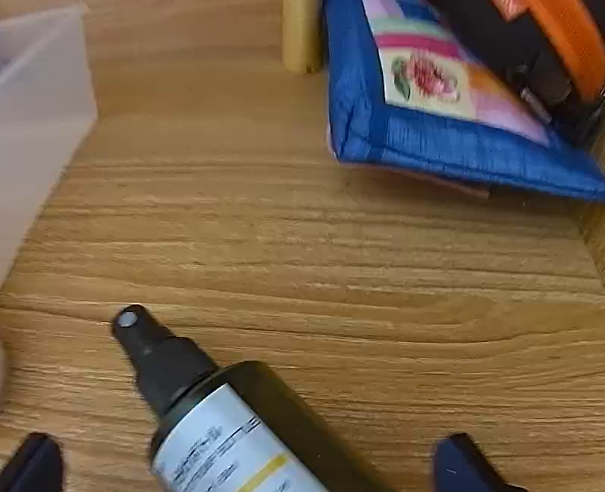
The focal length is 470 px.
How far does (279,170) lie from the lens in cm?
21.8

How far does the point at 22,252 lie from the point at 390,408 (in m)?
0.16

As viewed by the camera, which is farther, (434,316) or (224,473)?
(434,316)

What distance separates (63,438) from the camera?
12.1 cm

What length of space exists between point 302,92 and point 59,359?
0.672 ft

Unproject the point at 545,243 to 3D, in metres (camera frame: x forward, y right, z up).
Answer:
(0.195, 0.111, 0.004)

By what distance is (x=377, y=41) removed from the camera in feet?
0.61

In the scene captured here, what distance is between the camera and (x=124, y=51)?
1.056 ft

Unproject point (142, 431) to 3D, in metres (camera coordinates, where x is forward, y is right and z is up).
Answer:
(0.126, -0.047, -0.054)

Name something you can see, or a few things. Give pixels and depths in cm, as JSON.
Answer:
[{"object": "blue patchwork pouch", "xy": [438, 95], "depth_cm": 16.9}, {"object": "small yellow tube", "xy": [303, 0], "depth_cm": 25.3}, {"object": "dark spray bottle", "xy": [256, 468], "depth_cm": 8.9}]

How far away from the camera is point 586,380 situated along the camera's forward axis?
146 mm

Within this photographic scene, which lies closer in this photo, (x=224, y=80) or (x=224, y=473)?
(x=224, y=473)

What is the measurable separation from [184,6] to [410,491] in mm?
325

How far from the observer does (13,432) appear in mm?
120

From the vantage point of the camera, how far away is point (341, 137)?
17.0 cm

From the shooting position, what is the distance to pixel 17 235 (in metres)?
0.17

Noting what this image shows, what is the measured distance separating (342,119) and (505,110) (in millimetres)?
68

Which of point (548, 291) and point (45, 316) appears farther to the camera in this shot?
point (548, 291)
